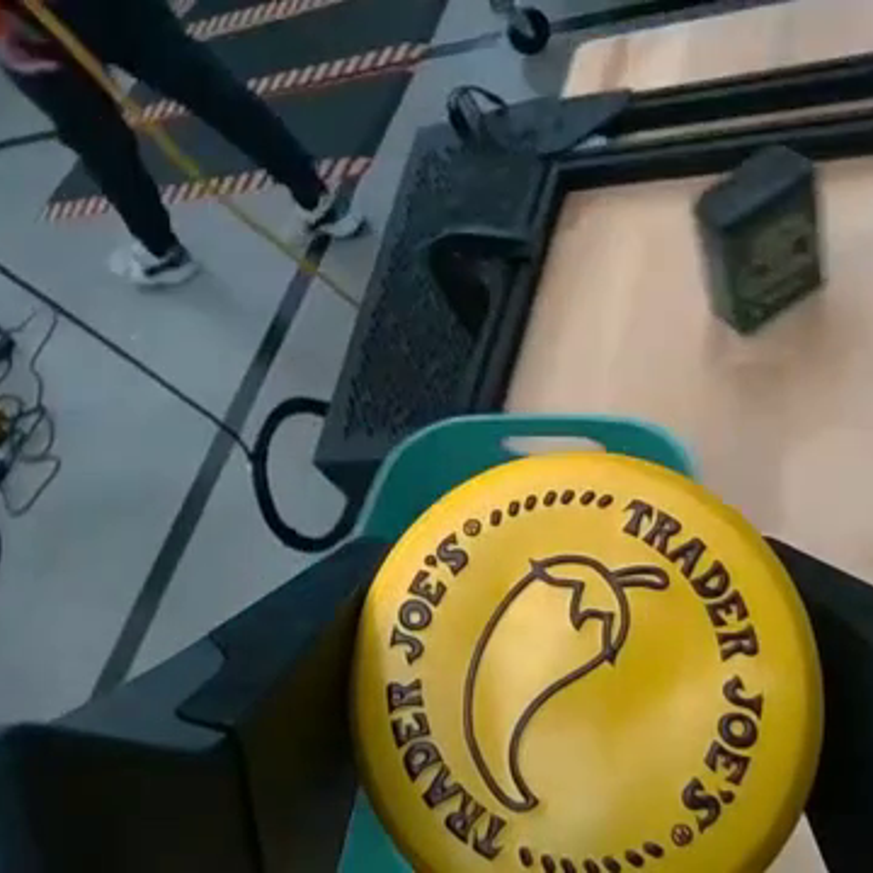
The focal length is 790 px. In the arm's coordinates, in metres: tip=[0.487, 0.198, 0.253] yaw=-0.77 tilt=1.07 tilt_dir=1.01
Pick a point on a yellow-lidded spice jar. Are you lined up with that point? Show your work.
Yellow-lidded spice jar: pixel (590, 685)
Spot straight below the gripper: (569, 581)
Gap right in the image ≈ 0.008 m
Gap up in the image ≈ -0.026 m
Image right, in the arm's axes = (cos(yaw), sin(yaw)) = (cos(-0.77), sin(-0.77)) = (0.718, -0.696)
Image up, in the arm's axes = (-sin(yaw), cos(yaw)) = (0.696, 0.718)
Move = gap right · image right + gap up · image up = 0.008 · (0.718, -0.696) + (-0.026) · (0.696, 0.718) = (-0.012, -0.024) m
New position = tip + move = (0.487, 0.198) + (-0.012, -0.024) = (0.475, 0.174) m
Distance to move = √((-0.012)² + (-0.024)²) = 0.027 m
Lined up (within 0.02 m)? 0.027 ≥ 0.02, so no
